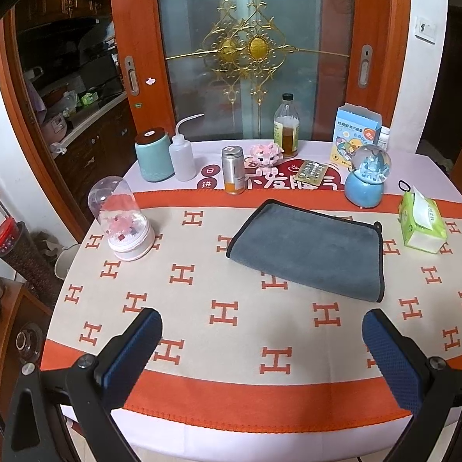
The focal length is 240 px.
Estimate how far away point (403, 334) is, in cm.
34.8
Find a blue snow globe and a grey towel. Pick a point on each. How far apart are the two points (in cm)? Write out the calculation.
Blue snow globe: at (368, 177), depth ≈ 51.0 cm
Grey towel: at (308, 249), depth ≈ 46.3 cm
Difference across the image ≈ 23.2 cm
Depth difference = 51.0 − 46.3 = 4.7 cm
Distance = √(difference across the image² + depth difference²) = √(23.2² + 4.7²) = 23.7 cm
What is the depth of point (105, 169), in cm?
145.0
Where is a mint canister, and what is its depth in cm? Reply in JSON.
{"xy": [154, 156], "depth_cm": 57.4}
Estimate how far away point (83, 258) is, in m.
0.460
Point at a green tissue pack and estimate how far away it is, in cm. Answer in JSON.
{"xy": [421, 224], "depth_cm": 43.5}
